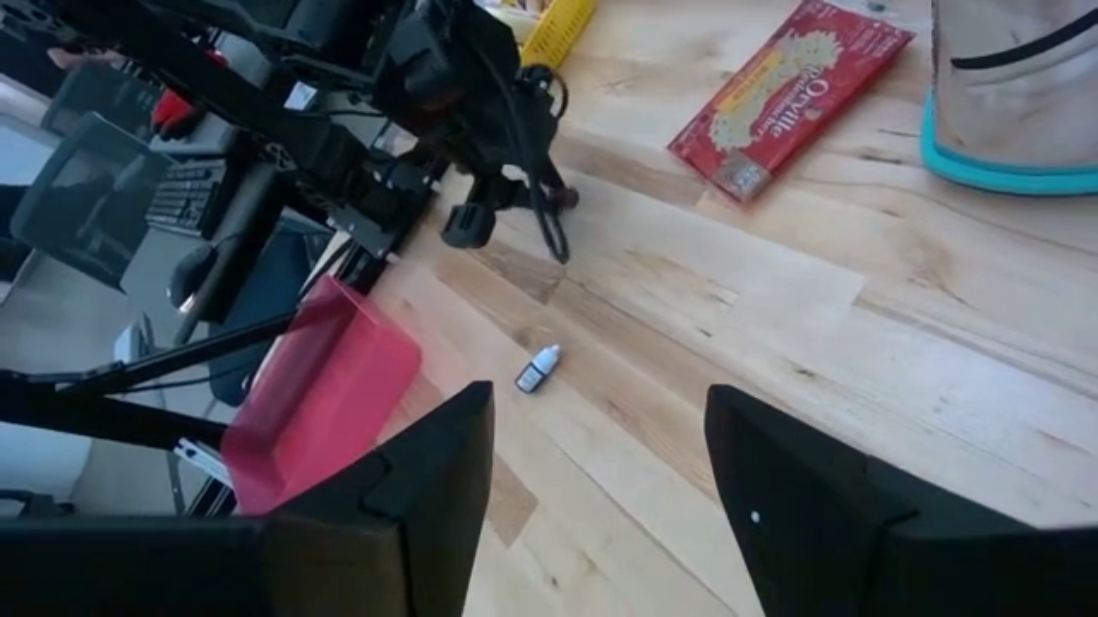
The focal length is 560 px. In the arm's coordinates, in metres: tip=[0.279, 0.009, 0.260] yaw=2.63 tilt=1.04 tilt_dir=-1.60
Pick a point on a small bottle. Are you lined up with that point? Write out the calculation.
Small bottle: pixel (542, 362)
Spot straight below the gripper: (890, 542)
Gap right in the image ~ -0.222 m
Gap up in the image ~ 0.158 m
Image right, in the arm's axes = (cos(yaw), sin(yaw)) = (cos(2.63), sin(2.63)) = (-0.872, 0.490)
Image up, in the arm's axes = (-sin(yaw), cos(yaw)) = (-0.490, -0.872)
Move = gap right * image right + gap up * image up = -0.222 * (-0.872, 0.490) + 0.158 * (-0.490, -0.872) = (0.116, -0.247) m
Goal = tip + move = (0.279, 0.009) + (0.116, -0.247) = (0.395, -0.238) m
Length of the move = sqrt(0.116**2 + (-0.247)**2) = 0.273 m
Lined up (within 0.02 m)? 0.273 >= 0.02, so no
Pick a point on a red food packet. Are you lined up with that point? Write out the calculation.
Red food packet: pixel (829, 50)
Spot straight below the gripper: (890, 542)
Gap right in the image ~ 0.052 m (measured in the arm's xy plane; from this camera angle, the point appears left of the landing spot)
Gap up in the image ~ 0.340 m
Image right, in the arm's axes = (cos(yaw), sin(yaw)) = (cos(2.63), sin(2.63)) = (-0.872, 0.490)
Image up, in the arm's axes = (-sin(yaw), cos(yaw)) = (-0.490, -0.872)
Move = gap right * image right + gap up * image up = 0.052 * (-0.872, 0.490) + 0.340 * (-0.490, -0.872) = (-0.212, -0.271) m
Goal = tip + move = (0.279, 0.009) + (-0.212, -0.271) = (0.067, -0.262) m
Length of the move = sqrt((-0.212)**2 + (-0.271)**2) = 0.344 m
Lined up (within 0.02 m)? 0.344 >= 0.02, so no
